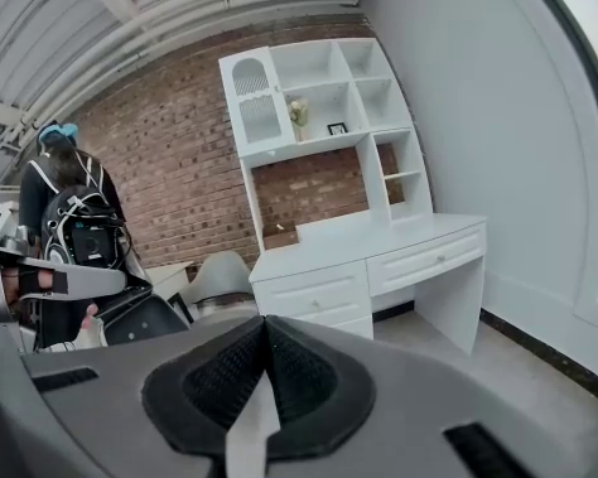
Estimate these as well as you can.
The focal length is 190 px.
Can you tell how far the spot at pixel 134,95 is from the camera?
986 millimeters.
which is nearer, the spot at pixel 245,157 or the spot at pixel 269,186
The spot at pixel 245,157.
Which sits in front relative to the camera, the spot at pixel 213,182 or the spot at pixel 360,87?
The spot at pixel 360,87.
